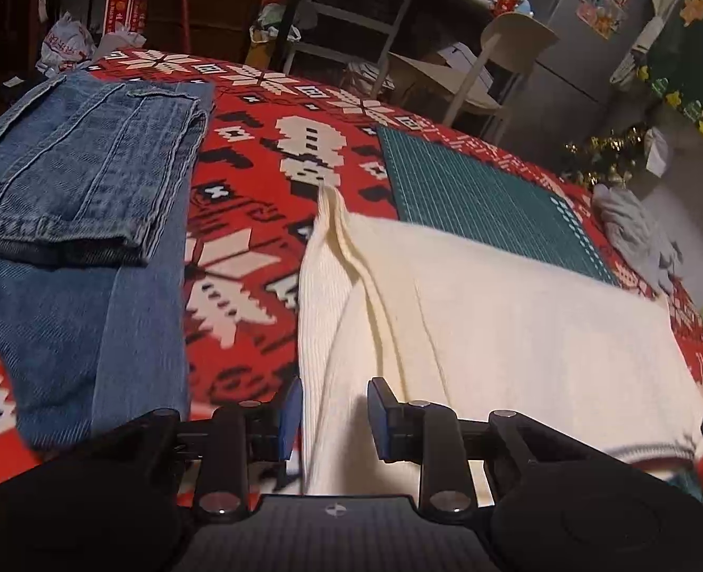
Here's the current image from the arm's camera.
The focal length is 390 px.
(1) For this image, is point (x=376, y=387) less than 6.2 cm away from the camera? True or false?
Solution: False
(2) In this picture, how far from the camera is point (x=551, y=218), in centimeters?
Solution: Roughly 43.3 cm.
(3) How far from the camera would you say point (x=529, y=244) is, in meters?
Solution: It's 0.360 m away.
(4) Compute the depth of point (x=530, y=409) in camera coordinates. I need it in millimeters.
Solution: 199 mm from the camera.
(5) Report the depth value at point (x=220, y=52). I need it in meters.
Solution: 1.385 m, roughly.
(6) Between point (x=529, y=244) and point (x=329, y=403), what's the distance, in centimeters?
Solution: Close to 28.5 cm.
